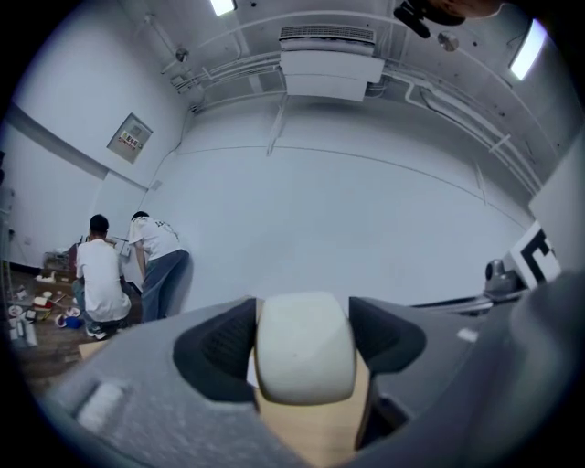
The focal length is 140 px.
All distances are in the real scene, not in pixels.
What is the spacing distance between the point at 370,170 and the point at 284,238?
909mm

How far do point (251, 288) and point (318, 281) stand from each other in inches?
19.26

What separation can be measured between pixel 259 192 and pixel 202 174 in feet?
2.516

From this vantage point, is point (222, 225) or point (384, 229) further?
point (222, 225)

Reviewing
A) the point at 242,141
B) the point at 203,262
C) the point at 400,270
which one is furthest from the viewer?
the point at 242,141

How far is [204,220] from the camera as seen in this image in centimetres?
112.2

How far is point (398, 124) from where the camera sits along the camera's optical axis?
109.7 centimetres

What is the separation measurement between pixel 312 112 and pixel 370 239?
1.468 metres

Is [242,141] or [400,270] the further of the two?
[242,141]

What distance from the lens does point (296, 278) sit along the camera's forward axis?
0.931 m

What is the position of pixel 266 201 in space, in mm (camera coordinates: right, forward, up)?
(-236, 1077, 253)

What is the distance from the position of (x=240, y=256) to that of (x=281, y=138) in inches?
45.84

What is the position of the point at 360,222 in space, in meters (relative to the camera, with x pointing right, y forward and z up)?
(0.471, 0.950, 0.076)

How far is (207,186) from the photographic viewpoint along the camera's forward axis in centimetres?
119.8

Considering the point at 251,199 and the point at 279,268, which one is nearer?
the point at 279,268

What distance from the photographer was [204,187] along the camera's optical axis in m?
1.200

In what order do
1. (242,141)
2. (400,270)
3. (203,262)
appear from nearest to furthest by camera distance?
1. (400,270)
2. (203,262)
3. (242,141)

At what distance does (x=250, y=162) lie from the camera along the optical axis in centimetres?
118.3

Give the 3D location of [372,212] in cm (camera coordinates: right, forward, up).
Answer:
(57.4, 95.2, 15.4)

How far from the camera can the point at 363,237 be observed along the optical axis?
0.928 m

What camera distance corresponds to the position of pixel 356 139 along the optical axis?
1.103 metres

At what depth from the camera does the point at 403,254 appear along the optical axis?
86.0 cm

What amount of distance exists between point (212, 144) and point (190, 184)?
54.7cm
